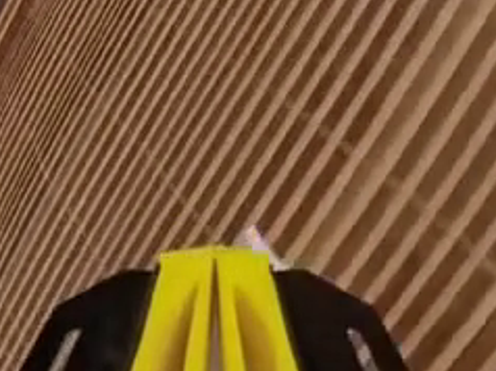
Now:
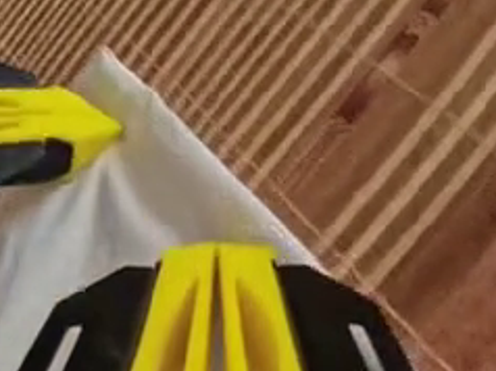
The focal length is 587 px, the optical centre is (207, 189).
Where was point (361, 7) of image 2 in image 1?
out of view
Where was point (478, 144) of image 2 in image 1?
out of view
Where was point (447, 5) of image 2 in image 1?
out of view
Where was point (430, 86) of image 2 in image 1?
out of view
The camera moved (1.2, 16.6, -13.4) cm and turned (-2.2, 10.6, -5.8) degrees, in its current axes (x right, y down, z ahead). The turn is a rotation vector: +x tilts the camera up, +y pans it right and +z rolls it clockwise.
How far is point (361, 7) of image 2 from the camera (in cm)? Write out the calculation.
Same point in image 1: out of view, so can't triangulate
Depth by eye ~ 41.6 cm
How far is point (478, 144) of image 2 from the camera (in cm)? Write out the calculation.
Same point in image 1: out of view, so can't triangulate
Depth by eye ~ 33.4 cm
